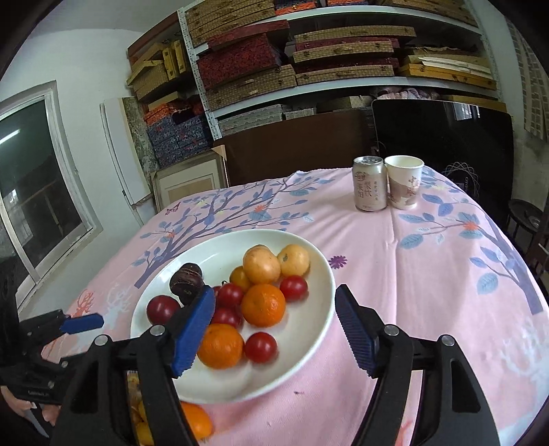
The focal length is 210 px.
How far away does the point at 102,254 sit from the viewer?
1.020 m

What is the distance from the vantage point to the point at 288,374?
13.5 centimetres

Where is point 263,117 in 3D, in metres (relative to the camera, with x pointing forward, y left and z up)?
(1.089, 0.073, 0.675)

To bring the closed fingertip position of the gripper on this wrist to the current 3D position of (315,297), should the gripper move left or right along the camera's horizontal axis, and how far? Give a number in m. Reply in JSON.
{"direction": "right", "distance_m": 0.040}

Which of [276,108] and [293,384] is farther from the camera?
[276,108]

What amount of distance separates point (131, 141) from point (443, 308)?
1783 millimetres

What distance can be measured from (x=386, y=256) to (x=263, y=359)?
20.0cm

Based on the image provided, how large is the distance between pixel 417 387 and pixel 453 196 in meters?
0.357

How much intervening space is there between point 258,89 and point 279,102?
0.174 m

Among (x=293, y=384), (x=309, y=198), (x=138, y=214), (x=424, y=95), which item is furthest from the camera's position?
(x=138, y=214)

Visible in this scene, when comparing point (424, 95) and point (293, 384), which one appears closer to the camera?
point (293, 384)

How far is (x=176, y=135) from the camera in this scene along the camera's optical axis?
1290mm

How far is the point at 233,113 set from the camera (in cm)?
112.9

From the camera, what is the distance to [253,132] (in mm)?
1102

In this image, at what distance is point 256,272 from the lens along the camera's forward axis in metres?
0.221

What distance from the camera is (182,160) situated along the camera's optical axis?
1257mm

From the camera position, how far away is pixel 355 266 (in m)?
0.257

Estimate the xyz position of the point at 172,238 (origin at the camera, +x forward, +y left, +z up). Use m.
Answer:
(0.460, 0.245, -0.012)

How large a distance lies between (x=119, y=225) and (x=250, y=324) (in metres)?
1.419

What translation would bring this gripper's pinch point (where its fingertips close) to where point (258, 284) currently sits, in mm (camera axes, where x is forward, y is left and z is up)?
(81, 18, -15)

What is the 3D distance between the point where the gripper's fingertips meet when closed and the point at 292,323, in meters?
0.096

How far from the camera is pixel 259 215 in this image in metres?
0.448

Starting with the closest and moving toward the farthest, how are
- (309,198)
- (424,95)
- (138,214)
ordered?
(309,198) < (424,95) < (138,214)

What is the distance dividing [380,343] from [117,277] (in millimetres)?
502

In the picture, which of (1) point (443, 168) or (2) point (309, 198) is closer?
(2) point (309, 198)

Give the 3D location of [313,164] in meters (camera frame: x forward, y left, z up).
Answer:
(1.101, -0.203, 0.379)

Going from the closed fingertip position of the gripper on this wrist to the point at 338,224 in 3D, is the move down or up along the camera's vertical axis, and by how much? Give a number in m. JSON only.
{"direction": "up", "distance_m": 0.052}
